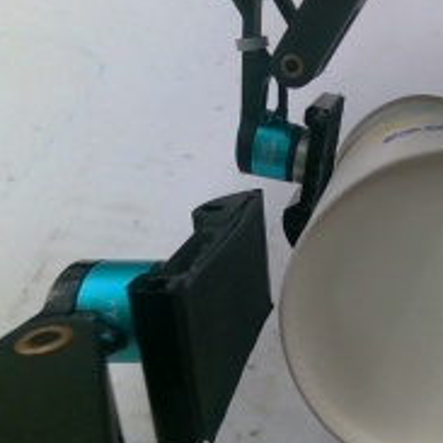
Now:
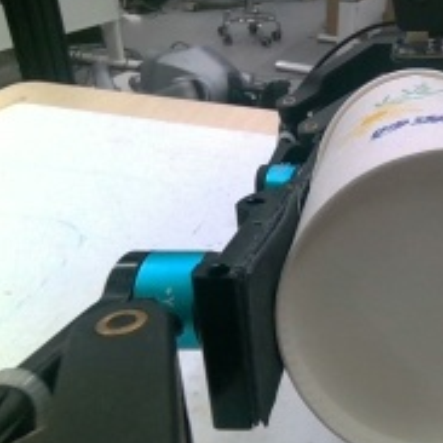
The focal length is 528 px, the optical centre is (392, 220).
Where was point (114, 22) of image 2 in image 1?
out of view
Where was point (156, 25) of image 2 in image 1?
out of view
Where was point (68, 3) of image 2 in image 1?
out of view
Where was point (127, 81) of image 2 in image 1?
out of view
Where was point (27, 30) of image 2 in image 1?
out of view
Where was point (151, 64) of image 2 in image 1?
out of view
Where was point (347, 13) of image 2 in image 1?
out of view
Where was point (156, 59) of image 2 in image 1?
out of view
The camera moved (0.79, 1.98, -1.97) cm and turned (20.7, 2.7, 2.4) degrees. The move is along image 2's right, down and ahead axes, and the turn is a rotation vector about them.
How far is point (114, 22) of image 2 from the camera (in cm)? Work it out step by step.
Same point in image 1: out of view, so can't triangulate
Estimated depth: about 251.1 cm
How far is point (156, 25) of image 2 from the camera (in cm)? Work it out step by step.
Same point in image 1: out of view, so can't triangulate
Estimated depth: about 324.6 cm
